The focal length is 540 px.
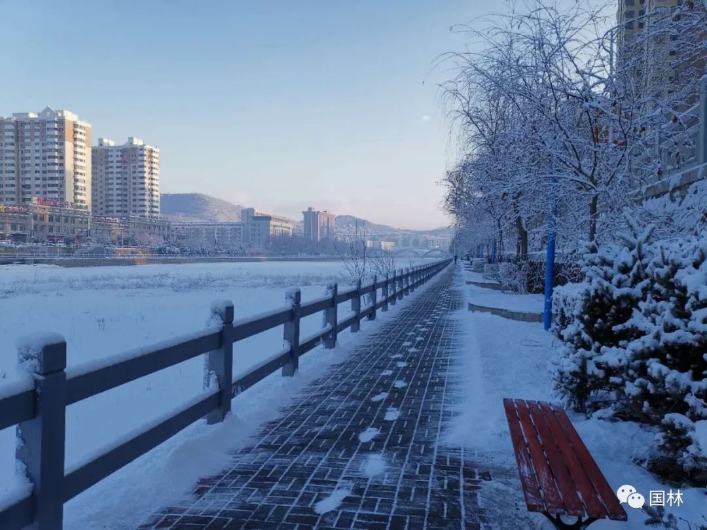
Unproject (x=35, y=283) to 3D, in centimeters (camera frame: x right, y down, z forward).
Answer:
(-2191, 129, 3744)

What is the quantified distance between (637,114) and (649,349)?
5.45m

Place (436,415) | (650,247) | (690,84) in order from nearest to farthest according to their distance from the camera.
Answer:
(650,247), (436,415), (690,84)

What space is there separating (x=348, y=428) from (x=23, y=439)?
3.38m

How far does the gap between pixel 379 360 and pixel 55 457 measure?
277 inches

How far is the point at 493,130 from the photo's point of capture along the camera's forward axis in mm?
17234

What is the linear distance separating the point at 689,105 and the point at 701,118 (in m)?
2.20

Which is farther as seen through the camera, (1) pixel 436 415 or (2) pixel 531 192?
(2) pixel 531 192

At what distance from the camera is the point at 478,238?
39.3 m

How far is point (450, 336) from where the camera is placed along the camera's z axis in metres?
12.6

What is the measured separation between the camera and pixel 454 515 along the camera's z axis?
12.5ft

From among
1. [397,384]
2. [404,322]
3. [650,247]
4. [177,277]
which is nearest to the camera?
[650,247]

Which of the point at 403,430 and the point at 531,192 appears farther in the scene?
the point at 531,192

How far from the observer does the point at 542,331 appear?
11.9 metres

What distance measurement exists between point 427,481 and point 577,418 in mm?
2157

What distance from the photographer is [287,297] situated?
8.05 meters

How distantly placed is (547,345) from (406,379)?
353 centimetres

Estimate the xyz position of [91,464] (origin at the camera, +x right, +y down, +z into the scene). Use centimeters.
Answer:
(-168, 128, 349)

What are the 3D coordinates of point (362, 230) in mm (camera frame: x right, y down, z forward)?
(497, -1799, 28422)

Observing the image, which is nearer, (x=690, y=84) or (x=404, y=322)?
(x=690, y=84)

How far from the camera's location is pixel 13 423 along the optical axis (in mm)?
2805

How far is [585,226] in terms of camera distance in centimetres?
982

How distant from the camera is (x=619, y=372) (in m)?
4.70
